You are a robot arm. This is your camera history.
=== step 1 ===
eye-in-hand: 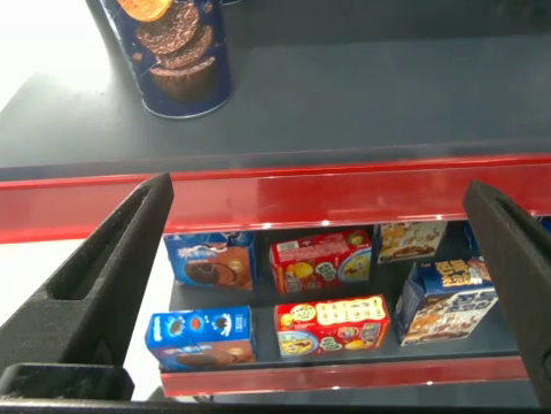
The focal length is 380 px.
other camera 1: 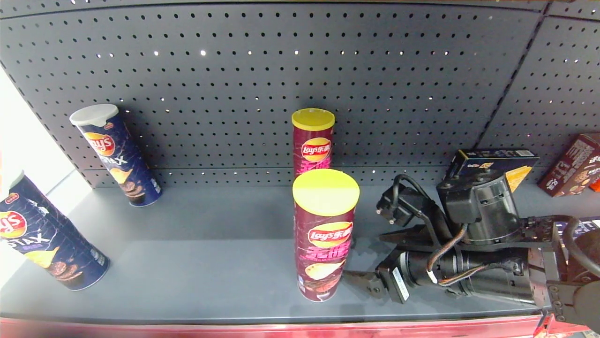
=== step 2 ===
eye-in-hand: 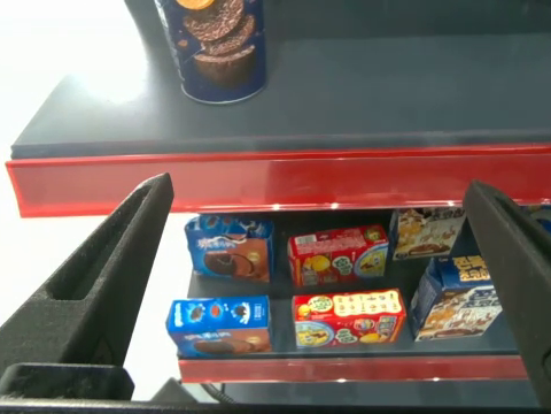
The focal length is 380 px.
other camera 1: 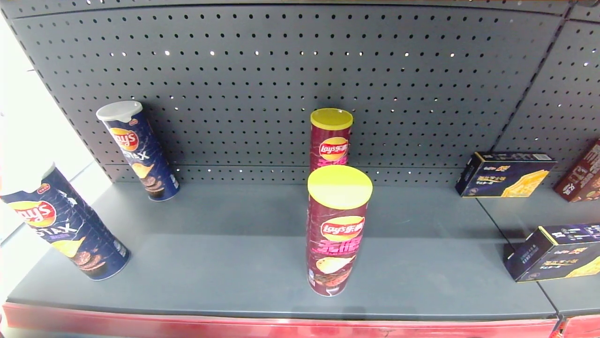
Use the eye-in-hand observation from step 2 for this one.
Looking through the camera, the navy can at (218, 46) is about 24cm away.
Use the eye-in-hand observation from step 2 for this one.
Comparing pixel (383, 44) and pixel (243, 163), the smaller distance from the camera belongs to pixel (243, 163).
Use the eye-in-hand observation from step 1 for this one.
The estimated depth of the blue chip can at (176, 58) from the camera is 23cm.
